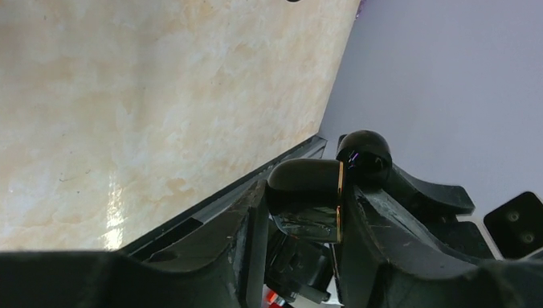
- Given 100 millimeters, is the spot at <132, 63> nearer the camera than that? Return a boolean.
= False
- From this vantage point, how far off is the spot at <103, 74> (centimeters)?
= 22.8
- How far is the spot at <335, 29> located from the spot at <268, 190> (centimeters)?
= 45.9
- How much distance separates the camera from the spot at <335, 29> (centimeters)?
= 52.8
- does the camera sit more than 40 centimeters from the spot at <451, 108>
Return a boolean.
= True
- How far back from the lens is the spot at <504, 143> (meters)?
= 0.564
